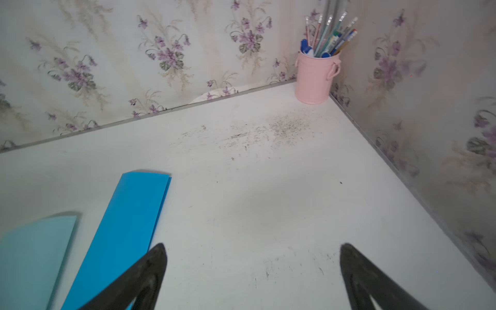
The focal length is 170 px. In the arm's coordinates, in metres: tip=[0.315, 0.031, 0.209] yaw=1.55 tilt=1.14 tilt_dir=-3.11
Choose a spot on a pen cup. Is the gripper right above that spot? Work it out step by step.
Pen cup: pixel (317, 70)
Where the gripper would land: (264, 284)
Gap right in the picture ≈ 0.148 m
Gap up in the picture ≈ 0.392 m
Picture right, in the arm's axes = (cos(yaw), sin(yaw)) = (cos(1.55), sin(1.55)) = (0.021, 1.000)
Picture up, in the arm's axes = (-sin(yaw), cos(yaw)) = (-1.000, 0.021)
Move = gap right × picture right + gap up × picture up = 0.148 × (0.021, 1.000) + 0.392 × (-1.000, 0.021) = (-0.389, 0.156) m
New position = tip + move = (0.315, 0.031) + (-0.389, 0.156) = (-0.074, 0.187) m
Length of the move = √((-0.389)² + 0.156²) = 0.419 m
Lined up (within 0.02 m)? 0.419 ≥ 0.02, so no
